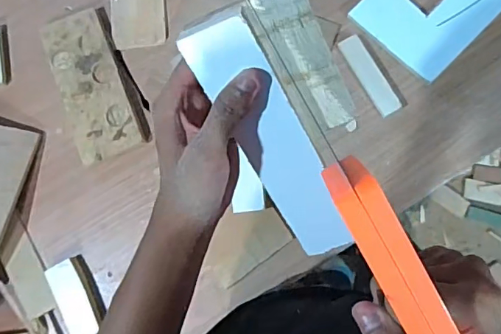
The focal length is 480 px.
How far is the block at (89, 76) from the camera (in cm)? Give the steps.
Opposite edges: (69, 13), (121, 155)
Physical size ≈ 23.6 cm
Size in pixels = sqrt((121 - 69)^2 + (155 - 13)^2) = 151 px
Distance from the camera = focal length * physical size / size in pixels = 480 * 23.6 / 151 = 75.0 cm
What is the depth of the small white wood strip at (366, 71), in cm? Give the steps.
Opposite edges: (346, 37), (394, 113)
Physical size ≈ 14.2 cm
Size in pixels = sqrt((394 - 346)^2 + (113 - 37)^2) = 90 px
Distance from the camera = focal length * physical size / size in pixels = 480 * 14.2 / 90 = 75.7 cm
